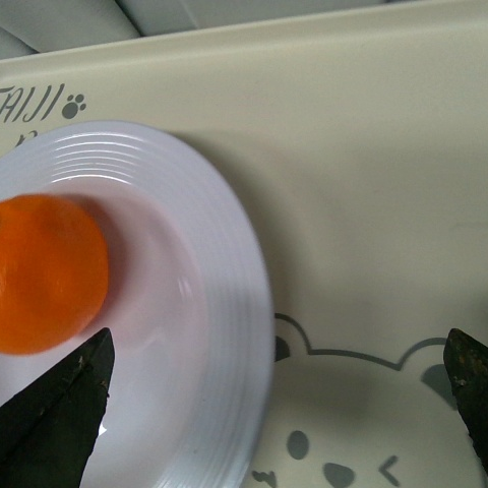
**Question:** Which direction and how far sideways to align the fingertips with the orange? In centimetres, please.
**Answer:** 9.4 centimeters to the left

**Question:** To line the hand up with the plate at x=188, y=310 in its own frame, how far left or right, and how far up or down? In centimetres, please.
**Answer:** 3.1 centimeters to the left, 5.2 centimeters down

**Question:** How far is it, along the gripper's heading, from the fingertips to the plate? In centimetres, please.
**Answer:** approximately 7.6 centimeters

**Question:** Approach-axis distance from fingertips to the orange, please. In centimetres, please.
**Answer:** approximately 5.7 centimeters

